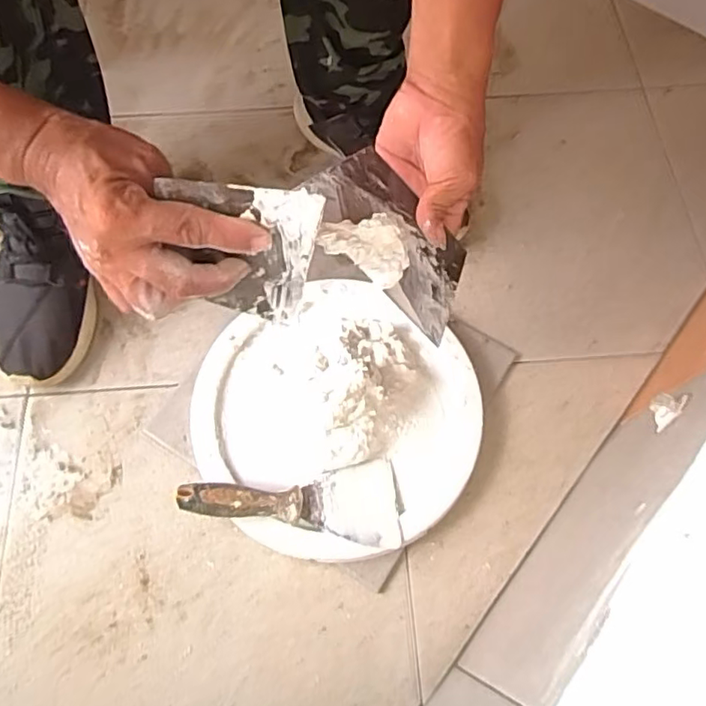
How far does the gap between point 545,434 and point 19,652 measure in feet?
1.87

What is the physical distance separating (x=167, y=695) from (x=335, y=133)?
24.39 inches

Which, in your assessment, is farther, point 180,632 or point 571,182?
point 571,182

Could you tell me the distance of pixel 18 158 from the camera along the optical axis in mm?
340

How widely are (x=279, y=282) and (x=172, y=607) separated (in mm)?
366

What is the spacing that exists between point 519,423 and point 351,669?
30.2cm

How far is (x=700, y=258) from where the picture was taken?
73.0 centimetres

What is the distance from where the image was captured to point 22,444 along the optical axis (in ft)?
2.09

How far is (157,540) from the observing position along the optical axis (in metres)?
0.60

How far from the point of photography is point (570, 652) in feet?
1.06

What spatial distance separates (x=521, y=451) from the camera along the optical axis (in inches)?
24.95

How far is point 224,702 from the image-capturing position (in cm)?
54.1

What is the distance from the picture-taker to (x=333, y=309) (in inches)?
26.29

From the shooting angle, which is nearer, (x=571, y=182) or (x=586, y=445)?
(x=586, y=445)

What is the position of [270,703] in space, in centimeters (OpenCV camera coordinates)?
(-7.6, 32.4, 54.4)

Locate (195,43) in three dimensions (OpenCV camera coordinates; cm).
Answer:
(-23.9, -47.0, 89.4)

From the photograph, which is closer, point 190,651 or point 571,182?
point 190,651

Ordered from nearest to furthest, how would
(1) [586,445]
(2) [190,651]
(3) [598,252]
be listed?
(2) [190,651] < (1) [586,445] < (3) [598,252]

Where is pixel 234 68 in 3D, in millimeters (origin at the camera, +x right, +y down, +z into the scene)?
(-178, -425, 879)

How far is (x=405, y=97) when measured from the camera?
1.393 ft

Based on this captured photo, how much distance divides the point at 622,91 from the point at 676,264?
0.30 metres

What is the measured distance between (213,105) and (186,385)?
1.400ft

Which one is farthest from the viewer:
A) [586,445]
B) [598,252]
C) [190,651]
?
[598,252]
